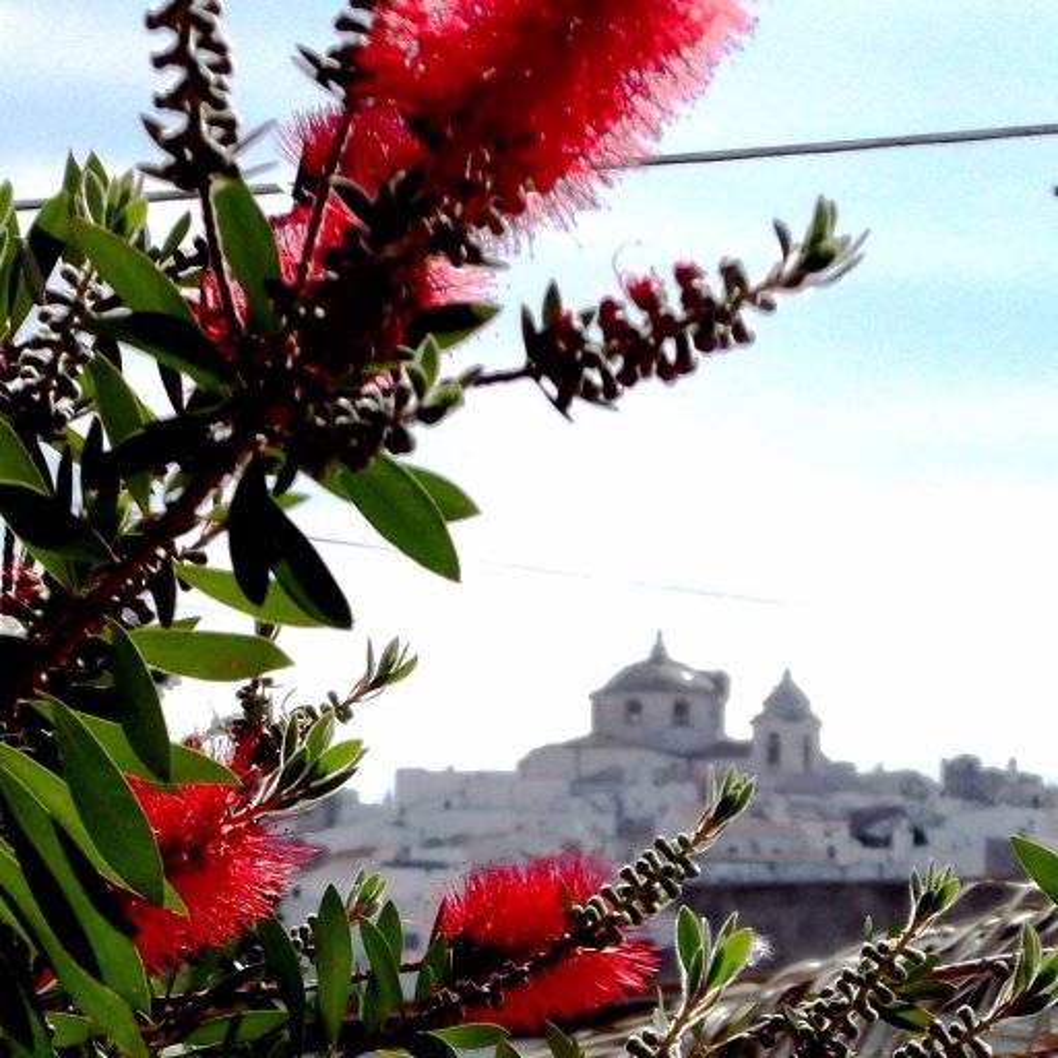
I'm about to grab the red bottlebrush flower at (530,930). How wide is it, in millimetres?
68 mm

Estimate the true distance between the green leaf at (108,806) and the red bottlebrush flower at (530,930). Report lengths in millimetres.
286 mm

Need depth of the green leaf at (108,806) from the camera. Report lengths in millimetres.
836 mm

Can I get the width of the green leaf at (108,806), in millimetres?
16 mm

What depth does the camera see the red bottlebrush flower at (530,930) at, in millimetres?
1088 mm

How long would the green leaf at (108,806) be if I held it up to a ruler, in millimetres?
64 mm

